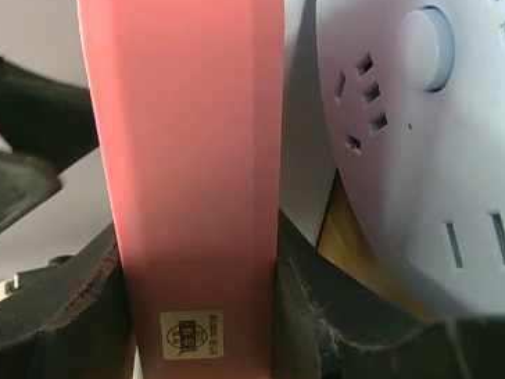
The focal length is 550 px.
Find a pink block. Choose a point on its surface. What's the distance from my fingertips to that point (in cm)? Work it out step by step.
Where the fingertips would meet: at (206, 220), depth ≈ 14.9 cm
Pink block: at (182, 7), depth ≈ 8.3 cm
Ahead = object depth − fingertip depth = 8.3 − 14.9 = -6.6 cm
Right of the fingertips ≈ -0.1 cm
Down from the fingertips ≈ -4.1 cm
Distance = √(ahead² + right² + down²) = √((-6.6)² + (-0.1)² + (-4.1)²) = 7.8 cm
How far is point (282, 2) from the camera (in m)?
0.09
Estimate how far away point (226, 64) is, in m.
0.09
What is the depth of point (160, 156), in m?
0.10
